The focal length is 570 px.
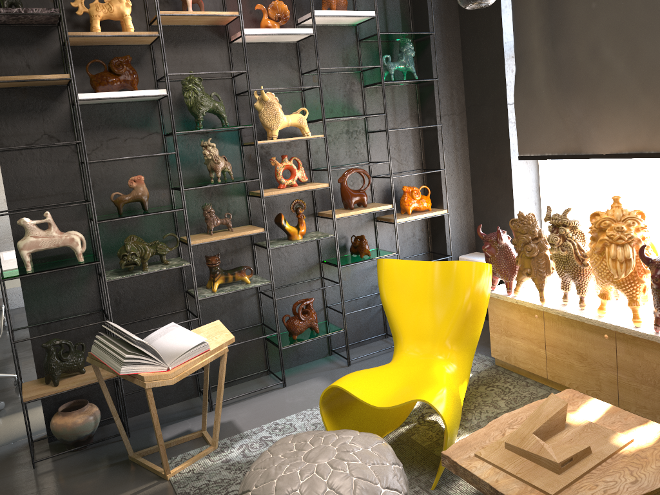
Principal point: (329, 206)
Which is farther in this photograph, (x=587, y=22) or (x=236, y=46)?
(x=236, y=46)

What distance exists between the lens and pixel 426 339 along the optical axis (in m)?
3.07

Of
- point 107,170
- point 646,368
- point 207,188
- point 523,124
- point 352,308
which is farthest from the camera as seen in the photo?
point 352,308

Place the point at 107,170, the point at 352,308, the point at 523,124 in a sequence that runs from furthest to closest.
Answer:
the point at 352,308
the point at 523,124
the point at 107,170

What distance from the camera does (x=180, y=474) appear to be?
2.87 meters

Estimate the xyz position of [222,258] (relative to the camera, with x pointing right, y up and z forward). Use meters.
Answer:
(-0.72, -0.35, 3.79)

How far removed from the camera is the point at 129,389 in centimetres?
355

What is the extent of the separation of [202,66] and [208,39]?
175 millimetres

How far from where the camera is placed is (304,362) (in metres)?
4.14

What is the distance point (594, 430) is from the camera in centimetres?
232

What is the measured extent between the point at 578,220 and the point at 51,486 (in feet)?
10.0

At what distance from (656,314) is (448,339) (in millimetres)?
984

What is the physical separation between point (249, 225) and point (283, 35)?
1.26m

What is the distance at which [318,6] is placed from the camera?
4022 millimetres

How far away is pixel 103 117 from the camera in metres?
3.39

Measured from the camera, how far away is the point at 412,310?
3.15 m

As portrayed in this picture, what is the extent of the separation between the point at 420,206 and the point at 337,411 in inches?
73.3

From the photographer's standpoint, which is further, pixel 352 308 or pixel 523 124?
pixel 352 308

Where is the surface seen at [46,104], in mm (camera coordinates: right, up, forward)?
(-1611, 577, 3242)

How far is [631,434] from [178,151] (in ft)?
8.71

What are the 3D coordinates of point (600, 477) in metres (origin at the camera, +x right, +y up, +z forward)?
(0.97, -0.97, 2.04)

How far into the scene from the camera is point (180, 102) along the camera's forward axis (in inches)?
142

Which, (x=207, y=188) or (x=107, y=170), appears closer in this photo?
(x=107, y=170)
